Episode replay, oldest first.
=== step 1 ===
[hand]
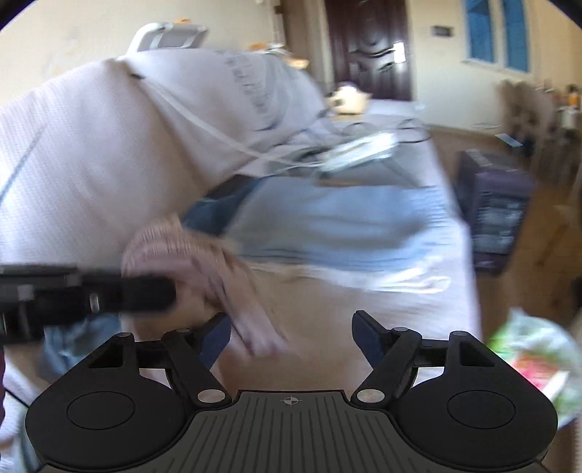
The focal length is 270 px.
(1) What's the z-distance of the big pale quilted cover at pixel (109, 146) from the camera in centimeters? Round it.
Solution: 44 centimeters from the camera.
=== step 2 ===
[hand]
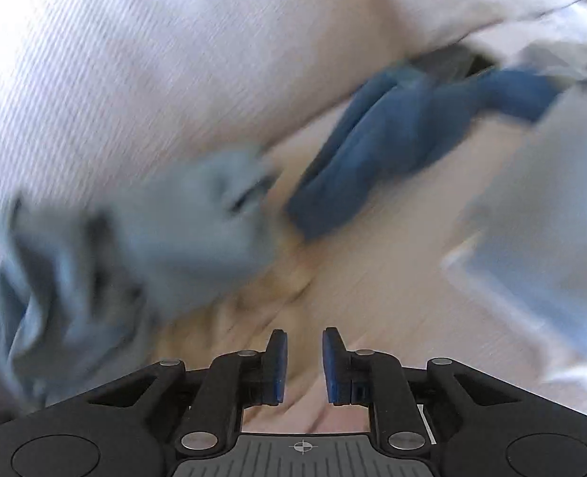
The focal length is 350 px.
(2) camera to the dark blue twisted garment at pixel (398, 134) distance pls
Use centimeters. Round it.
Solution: 27 centimeters.
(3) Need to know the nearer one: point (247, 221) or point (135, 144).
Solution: Pretty sure it's point (247, 221).
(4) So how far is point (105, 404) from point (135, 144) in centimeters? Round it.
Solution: The distance is about 23 centimeters.
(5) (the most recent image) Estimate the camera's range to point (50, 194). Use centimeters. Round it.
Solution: Depth: 23 centimeters.
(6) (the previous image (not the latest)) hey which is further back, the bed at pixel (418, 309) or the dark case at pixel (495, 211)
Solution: I'd go with the dark case.
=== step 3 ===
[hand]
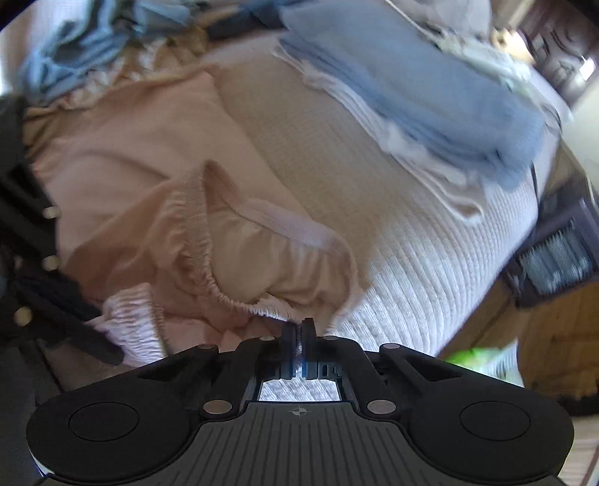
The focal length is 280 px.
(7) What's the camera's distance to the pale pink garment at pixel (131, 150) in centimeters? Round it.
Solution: 20 centimeters or so.
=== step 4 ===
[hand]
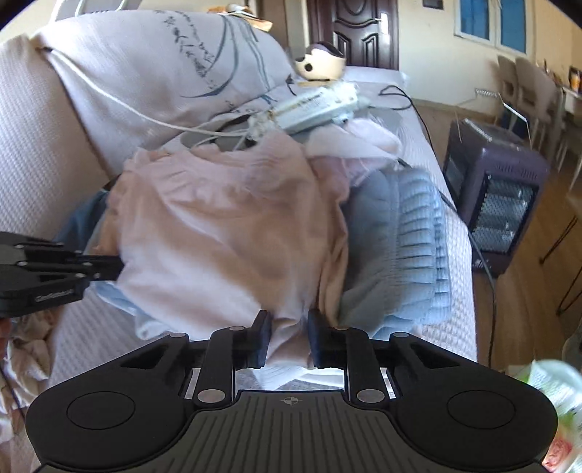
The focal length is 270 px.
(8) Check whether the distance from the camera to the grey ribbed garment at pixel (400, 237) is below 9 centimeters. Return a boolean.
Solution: False
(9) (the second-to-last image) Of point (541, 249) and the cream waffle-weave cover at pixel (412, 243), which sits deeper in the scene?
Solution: Point (541, 249) is the farther one.
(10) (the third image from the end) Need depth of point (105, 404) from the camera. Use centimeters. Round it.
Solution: Maybe 7 centimeters.
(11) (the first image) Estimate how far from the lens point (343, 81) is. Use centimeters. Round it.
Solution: About 295 centimeters.
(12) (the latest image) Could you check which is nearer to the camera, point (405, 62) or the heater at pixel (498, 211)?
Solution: Should be the heater at pixel (498, 211).
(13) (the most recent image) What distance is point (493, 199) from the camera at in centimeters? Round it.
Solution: It's about 55 centimeters away.
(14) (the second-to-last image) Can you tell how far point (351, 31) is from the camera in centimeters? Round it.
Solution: It's about 25 centimeters away.
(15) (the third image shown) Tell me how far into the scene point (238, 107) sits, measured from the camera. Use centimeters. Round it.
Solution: I'd estimate 26 centimeters.
